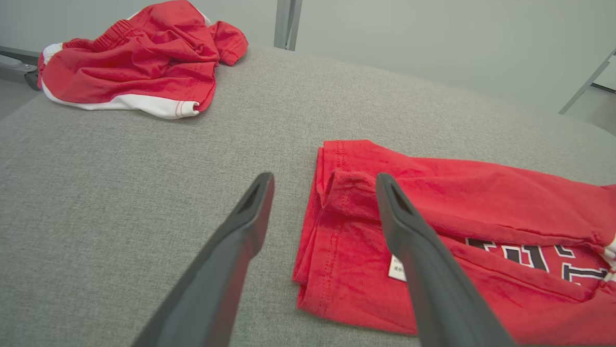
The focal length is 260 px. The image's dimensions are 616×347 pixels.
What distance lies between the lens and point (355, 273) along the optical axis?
0.566ft

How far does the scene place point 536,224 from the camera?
0.687ft

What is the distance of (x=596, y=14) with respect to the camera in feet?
1.895

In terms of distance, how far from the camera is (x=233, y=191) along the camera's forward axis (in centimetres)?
19.9

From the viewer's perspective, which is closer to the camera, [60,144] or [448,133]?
[60,144]

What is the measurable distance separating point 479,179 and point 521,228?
2.01 inches

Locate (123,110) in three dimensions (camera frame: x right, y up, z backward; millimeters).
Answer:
(-176, 60, -242)

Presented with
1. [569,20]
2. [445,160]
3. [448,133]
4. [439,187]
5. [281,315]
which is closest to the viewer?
[281,315]

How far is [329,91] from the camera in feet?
1.044

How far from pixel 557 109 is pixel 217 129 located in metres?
1.068

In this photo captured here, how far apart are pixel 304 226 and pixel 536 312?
181 mm

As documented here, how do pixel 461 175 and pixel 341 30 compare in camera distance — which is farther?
pixel 341 30

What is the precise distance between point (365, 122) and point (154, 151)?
20.7 centimetres

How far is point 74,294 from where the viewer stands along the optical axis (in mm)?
151

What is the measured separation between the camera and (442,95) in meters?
0.389

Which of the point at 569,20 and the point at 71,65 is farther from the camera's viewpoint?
the point at 569,20

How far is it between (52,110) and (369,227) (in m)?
0.315

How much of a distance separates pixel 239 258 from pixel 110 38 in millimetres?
331

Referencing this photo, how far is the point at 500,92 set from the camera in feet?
2.472

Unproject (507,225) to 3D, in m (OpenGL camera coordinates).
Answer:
(0.167, -0.044, -0.202)

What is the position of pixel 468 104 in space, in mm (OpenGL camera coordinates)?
(255, 109, -383)

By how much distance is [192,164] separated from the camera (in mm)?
210

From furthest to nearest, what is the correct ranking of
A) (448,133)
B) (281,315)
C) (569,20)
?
(569,20) → (448,133) → (281,315)
